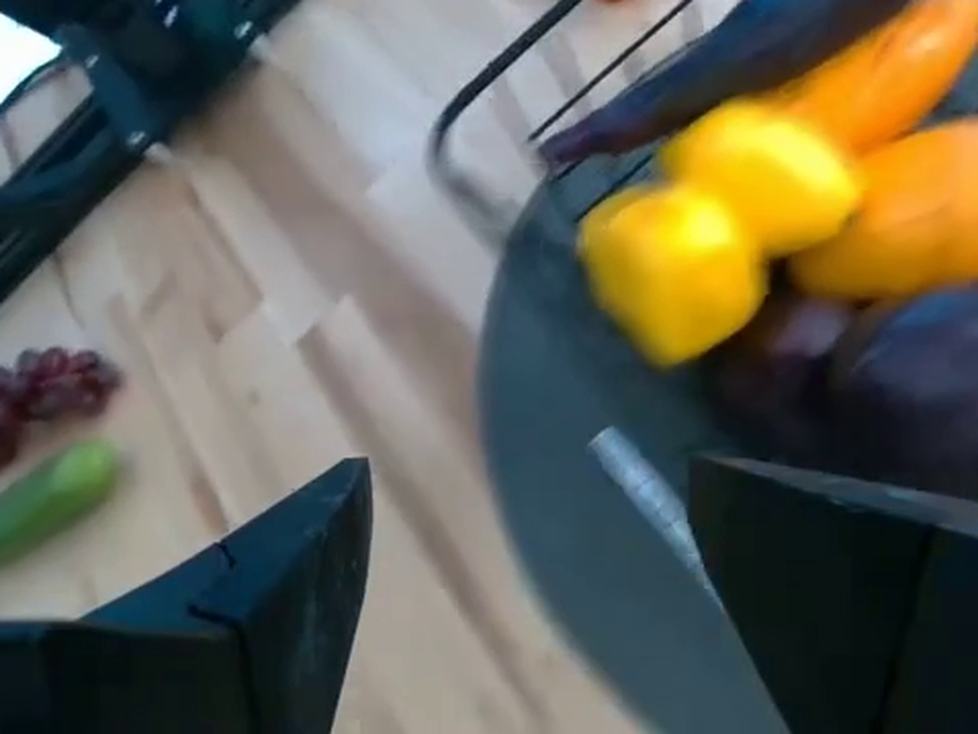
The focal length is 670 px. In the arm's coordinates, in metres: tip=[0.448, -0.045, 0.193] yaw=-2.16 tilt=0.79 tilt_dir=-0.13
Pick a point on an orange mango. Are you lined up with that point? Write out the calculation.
Orange mango: at (950, 195)
Going straight down, the gripper lands at: (689, 554)
Offset right in the picture ≈ 0.106 m
Offset up in the picture ≈ 0.114 m
Picture right, in the arm's axes = (cos(yaw), sin(yaw)) = (cos(-2.16), sin(-2.16)) = (-0.556, -0.831)
Picture up, in the arm's axes = (-sin(yaw), cos(yaw)) = (0.831, -0.556)
Move = offset right · picture right + offset up · picture up = 0.106 · (-0.556, -0.831) + 0.114 · (0.831, -0.556) = (0.036, -0.151) m
New position = tip + move = (0.448, -0.045) + (0.036, -0.151) = (0.484, -0.196) m
Length of the move = √(0.036² + (-0.151)²) = 0.155 m
Lined up (within 0.02 m)? 0.155 ≥ 0.02, so no
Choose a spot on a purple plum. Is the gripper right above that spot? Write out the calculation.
Purple plum: at (940, 389)
Going straight down, the gripper lands at: (689, 554)
Offset right in the picture ≈ 0.081 m
Offset up in the picture ≈ 0.036 m
Picture right, in the arm's axes = (cos(yaw), sin(yaw)) = (cos(-2.16), sin(-2.16)) = (-0.556, -0.831)
Picture up, in the arm's axes = (-sin(yaw), cos(yaw)) = (0.831, -0.556)
Move = offset right · picture right + offset up · picture up = 0.081 · (-0.556, -0.831) + 0.036 · (0.831, -0.556) = (-0.015, -0.087) m
New position = tip + move = (0.448, -0.045) + (-0.015, -0.087) = (0.433, -0.132) m
Length of the move = √((-0.015)² + (-0.087)²) = 0.088 m
Lined up (within 0.02 m)? 0.088 ≥ 0.02, so no
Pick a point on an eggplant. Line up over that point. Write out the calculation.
Eggplant: at (725, 72)
Going straight down, the gripper lands at: (689, 554)
Offset right in the picture ≈ 0.040 m
Offset up in the picture ≈ 0.169 m
Picture right, in the arm's axes = (cos(yaw), sin(yaw)) = (cos(-2.16), sin(-2.16)) = (-0.556, -0.831)
Picture up, in the arm's axes = (-sin(yaw), cos(yaw)) = (0.831, -0.556)
Move = offset right · picture right + offset up · picture up = 0.040 · (-0.556, -0.831) + 0.169 · (0.831, -0.556) = (0.118, -0.127) m
New position = tip + move = (0.448, -0.045) + (0.118, -0.127) = (0.566, -0.172) m
Length of the move = √(0.118² + (-0.127)²) = 0.173 m
Already lined up (within 0.02 m)? 0.173 ≥ 0.02, so no
